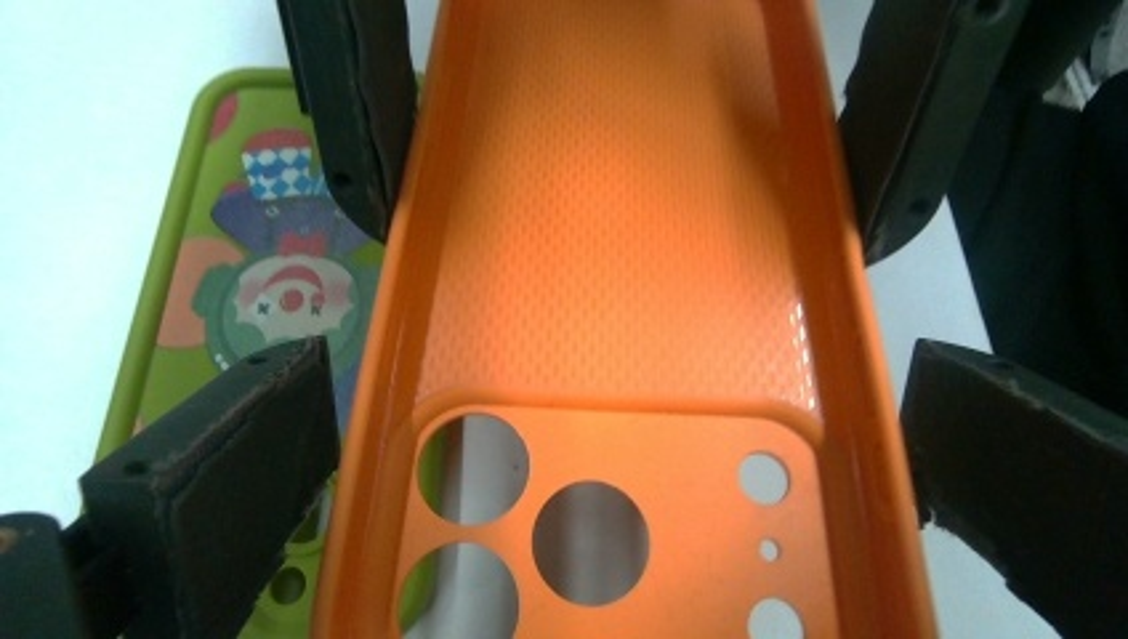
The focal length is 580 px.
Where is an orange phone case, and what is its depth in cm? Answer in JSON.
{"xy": [623, 299], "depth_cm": 8.4}
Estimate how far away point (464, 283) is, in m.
0.09
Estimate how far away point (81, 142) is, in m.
0.17
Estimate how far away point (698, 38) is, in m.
0.10
